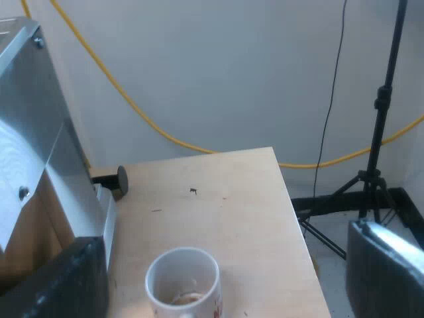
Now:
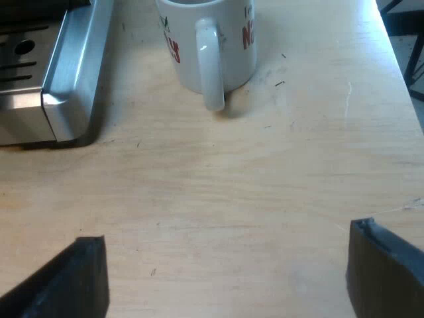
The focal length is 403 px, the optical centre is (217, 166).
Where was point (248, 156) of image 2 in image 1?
out of view
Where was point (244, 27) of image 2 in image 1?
[214, 311]
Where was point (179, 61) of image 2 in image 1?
out of view
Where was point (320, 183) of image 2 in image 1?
out of view
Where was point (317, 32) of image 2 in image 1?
[270, 289]
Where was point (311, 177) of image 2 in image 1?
out of view
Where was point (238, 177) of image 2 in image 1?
out of view
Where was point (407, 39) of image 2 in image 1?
[349, 212]
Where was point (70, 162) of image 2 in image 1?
out of view
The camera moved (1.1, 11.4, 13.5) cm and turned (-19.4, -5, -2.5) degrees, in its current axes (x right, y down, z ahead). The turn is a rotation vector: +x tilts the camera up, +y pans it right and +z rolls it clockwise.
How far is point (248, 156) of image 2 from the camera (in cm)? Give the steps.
Same point in image 1: out of view, so can't triangulate
Depth by eye ≈ 33.5 cm
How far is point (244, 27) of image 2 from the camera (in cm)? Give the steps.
Same point in image 1: (214, 311)
Lens distortion: small
Corrected for the turn = (214, 311) rotated by (19.4, 5, 2.5) degrees = (246, 169)
Disparity in y = 169 - 27 = 142 px
Pixels from centre = 169 - 166 = 3 px
Depth = (focal length · move down - pixels from centre · move ahead) / disparity = (403 · 11.4 - 3 · 13.5) / 142 = (4594.2 - 40.5) / 142 = 4553.7 / 142 = 32.1 cm
